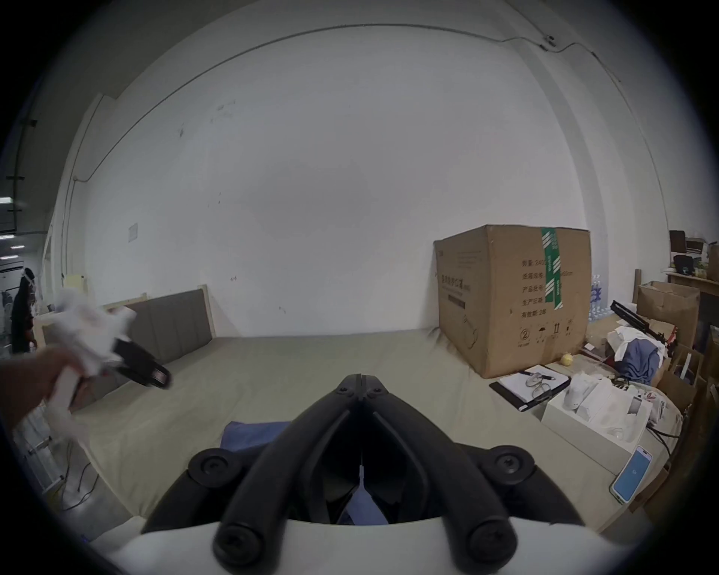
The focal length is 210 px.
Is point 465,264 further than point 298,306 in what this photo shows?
No

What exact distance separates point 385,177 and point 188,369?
144.2cm

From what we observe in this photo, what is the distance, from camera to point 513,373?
56.6 centimetres

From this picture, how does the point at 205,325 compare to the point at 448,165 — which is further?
the point at 205,325

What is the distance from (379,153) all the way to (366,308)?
0.920 meters

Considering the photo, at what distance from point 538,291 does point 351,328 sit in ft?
3.137

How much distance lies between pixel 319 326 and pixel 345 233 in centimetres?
55.5

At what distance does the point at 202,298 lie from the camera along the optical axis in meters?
1.191

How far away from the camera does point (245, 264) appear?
1215 millimetres

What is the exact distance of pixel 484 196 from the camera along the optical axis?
1076 mm

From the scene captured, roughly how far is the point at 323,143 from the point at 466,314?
4.004 ft

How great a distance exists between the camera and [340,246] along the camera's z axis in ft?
3.841

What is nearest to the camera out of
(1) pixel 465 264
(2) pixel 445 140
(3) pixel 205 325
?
(1) pixel 465 264

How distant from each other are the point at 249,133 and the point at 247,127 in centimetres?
7.4

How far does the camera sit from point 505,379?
532 mm

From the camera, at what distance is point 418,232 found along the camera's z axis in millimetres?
1135

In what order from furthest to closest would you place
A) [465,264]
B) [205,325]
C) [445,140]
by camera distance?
[205,325]
[445,140]
[465,264]

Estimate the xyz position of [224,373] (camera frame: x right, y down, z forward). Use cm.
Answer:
(-57.5, 36.2, 74.3)

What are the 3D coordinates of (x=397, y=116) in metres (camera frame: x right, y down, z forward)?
(0.244, -1.083, 1.047)

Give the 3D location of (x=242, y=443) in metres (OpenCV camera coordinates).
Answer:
(-0.279, 0.373, 0.372)

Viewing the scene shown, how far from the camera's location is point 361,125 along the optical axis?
1072 mm

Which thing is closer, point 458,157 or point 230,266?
point 458,157

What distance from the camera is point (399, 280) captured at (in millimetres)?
1174
